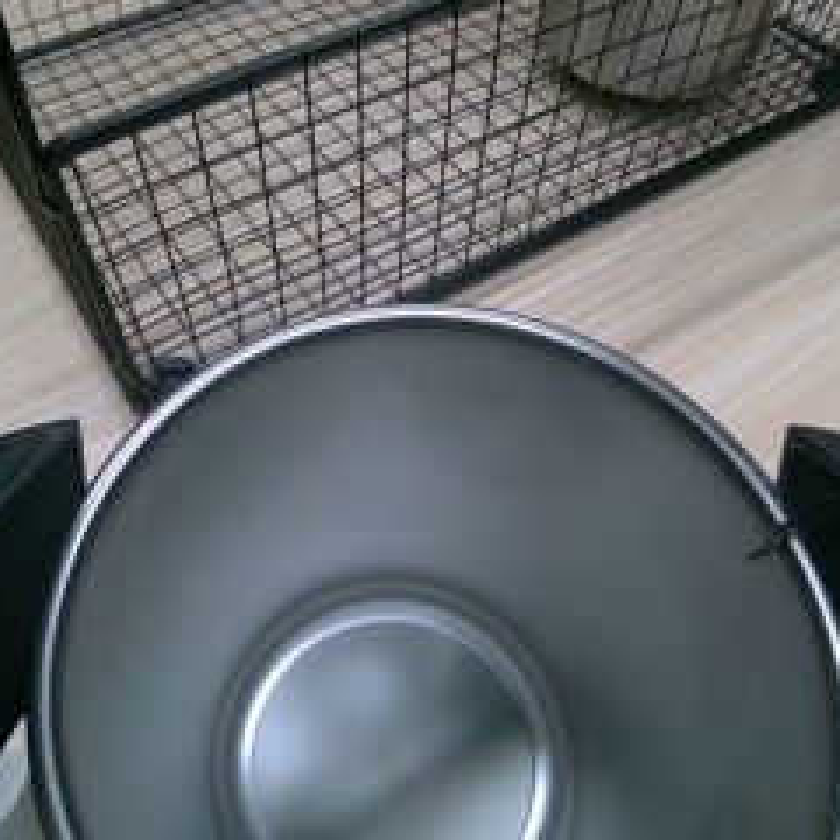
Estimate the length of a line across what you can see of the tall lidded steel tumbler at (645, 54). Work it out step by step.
Physical size ≈ 8.2 cm
Edges: (540, 54), (754, 54)
Apparent size = 754 − 540 = 214 px
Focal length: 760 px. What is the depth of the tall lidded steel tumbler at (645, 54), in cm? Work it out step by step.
Depth = focal length × physical size ÷ apparent size = 760 × 8.2 ÷ 214 = 29.1 cm
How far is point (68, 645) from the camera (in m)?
0.083
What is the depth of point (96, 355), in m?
0.239
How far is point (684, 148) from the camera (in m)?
0.288
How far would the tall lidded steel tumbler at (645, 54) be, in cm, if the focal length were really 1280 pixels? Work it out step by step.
Depth = focal length × physical size ÷ apparent size = 1280 × 8.2 ÷ 214 = 49.0 cm
